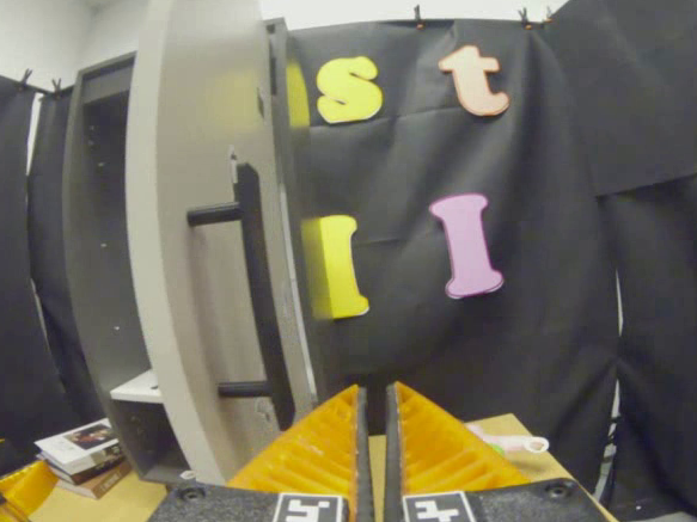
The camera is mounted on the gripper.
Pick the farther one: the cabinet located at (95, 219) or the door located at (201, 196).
the cabinet
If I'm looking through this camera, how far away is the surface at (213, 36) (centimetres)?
19.4 cm
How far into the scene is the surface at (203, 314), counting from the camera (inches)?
6.4 in
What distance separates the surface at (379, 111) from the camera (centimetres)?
91.9 cm
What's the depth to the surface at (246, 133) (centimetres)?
30.0 cm
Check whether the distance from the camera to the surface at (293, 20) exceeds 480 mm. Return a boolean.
true
